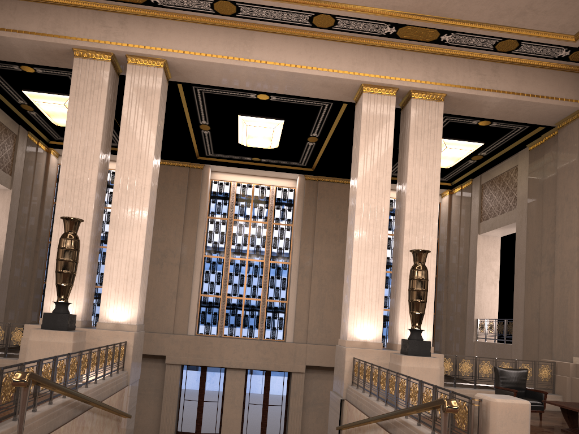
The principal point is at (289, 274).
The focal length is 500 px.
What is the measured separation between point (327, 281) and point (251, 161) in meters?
4.68

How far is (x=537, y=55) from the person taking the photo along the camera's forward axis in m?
10.3

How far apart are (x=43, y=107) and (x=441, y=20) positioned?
9698 mm

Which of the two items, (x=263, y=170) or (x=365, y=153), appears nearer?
(x=365, y=153)

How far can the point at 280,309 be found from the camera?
17.1 m

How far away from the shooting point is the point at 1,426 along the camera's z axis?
4394mm

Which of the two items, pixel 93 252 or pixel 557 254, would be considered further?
pixel 557 254

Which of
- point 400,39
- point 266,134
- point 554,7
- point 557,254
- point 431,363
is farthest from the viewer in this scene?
point 266,134

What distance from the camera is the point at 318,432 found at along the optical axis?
54.2 feet

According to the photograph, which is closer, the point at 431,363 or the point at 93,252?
the point at 431,363

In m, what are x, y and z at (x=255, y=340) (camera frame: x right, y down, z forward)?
(-1.09, 2.12, 15.93)

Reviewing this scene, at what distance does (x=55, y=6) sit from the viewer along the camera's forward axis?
9.62m

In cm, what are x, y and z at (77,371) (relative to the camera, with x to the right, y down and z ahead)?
(-273, 126, 642)

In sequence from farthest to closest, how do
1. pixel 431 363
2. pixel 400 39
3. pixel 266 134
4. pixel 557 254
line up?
pixel 266 134, pixel 557 254, pixel 400 39, pixel 431 363

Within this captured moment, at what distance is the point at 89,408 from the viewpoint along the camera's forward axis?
264 inches

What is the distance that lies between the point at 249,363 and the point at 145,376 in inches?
135

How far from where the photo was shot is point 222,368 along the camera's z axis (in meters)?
16.3

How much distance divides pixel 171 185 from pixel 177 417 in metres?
7.58

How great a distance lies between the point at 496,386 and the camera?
356 inches

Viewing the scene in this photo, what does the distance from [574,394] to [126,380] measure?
8.59 meters

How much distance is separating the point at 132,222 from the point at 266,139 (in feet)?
18.0

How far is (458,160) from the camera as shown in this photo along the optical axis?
14.3 meters

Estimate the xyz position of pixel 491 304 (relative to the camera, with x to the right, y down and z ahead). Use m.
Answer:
(6.13, 0.94, 15.15)
